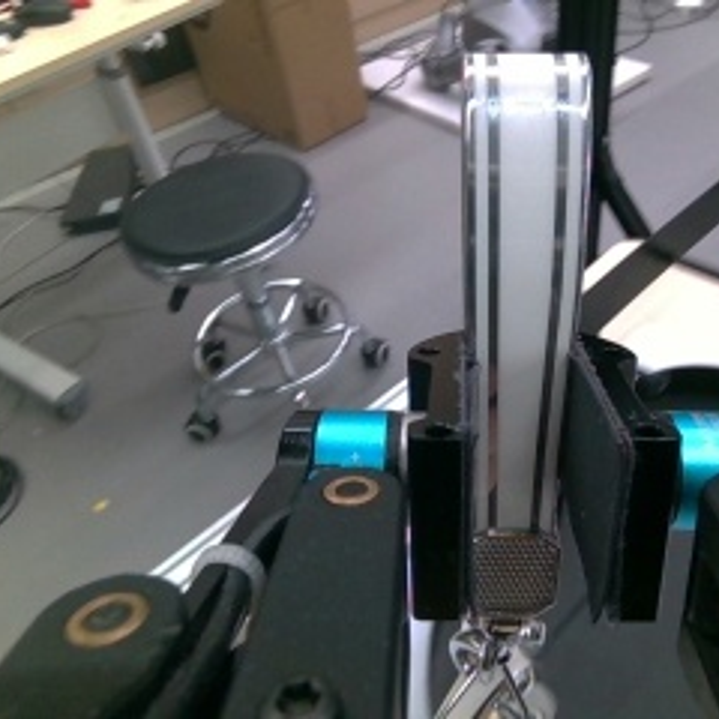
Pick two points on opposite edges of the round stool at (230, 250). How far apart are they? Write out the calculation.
True size ~ 44.2 cm
Edge pixels: (200, 162), (278, 392)
Size in the image = sqrt((278 - 200)**2 + (392 - 162)**2) = 243 px
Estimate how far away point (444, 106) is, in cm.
217.1
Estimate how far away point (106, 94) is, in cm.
150.1
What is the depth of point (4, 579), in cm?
109.6
